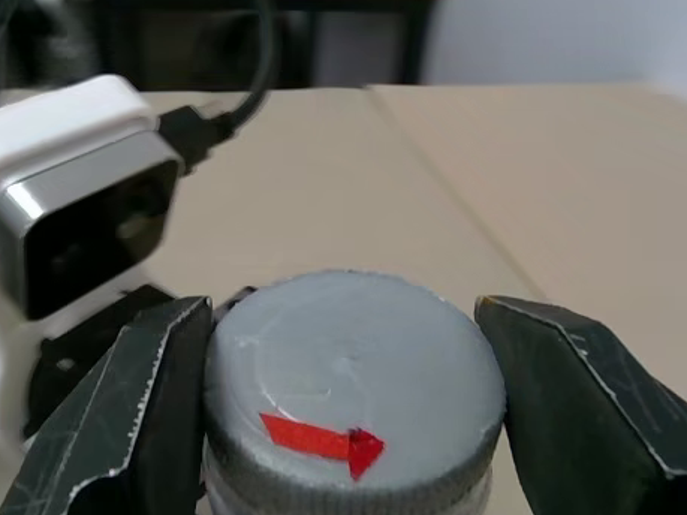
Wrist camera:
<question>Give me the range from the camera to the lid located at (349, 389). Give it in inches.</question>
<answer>Approximately 3.3 inches.</answer>
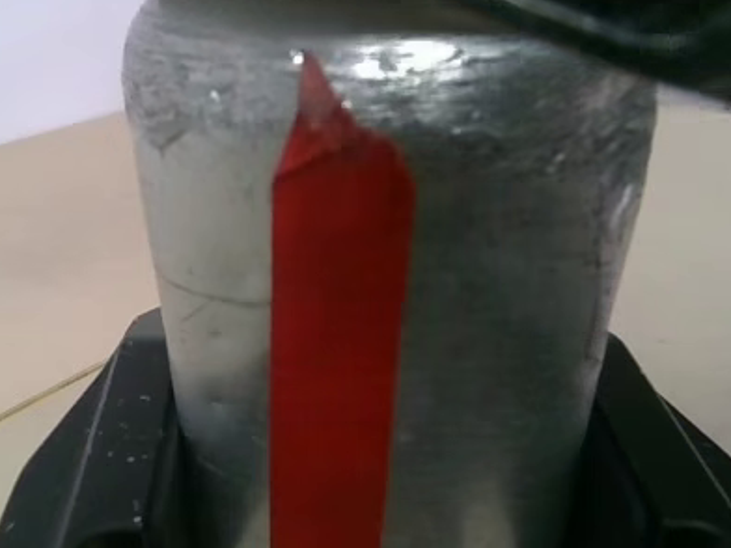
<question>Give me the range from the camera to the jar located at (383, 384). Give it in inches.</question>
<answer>Approximately 2.2 inches.</answer>
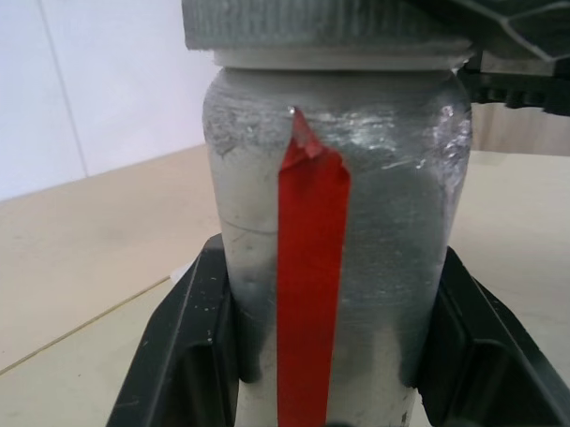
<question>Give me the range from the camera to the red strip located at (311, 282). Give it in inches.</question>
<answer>Approximately 2.2 inches.</answer>
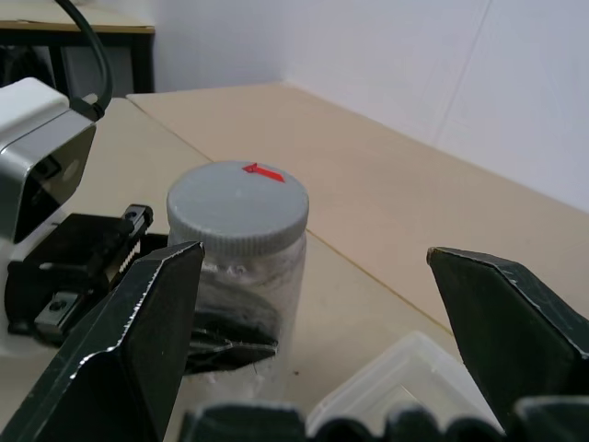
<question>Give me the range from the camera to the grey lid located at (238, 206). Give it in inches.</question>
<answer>Approximately 4.8 inches.</answer>
